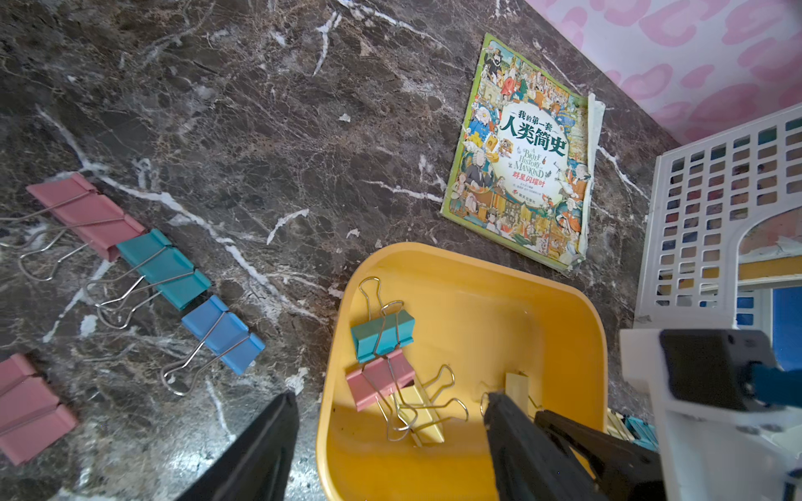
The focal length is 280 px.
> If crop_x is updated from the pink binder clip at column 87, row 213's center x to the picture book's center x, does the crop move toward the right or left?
Right.
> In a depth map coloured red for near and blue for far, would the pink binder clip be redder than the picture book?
Yes.
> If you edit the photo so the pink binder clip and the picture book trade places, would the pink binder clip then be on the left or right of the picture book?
Right.
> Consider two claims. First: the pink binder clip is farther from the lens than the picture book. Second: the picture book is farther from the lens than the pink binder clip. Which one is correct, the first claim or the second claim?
The second claim.
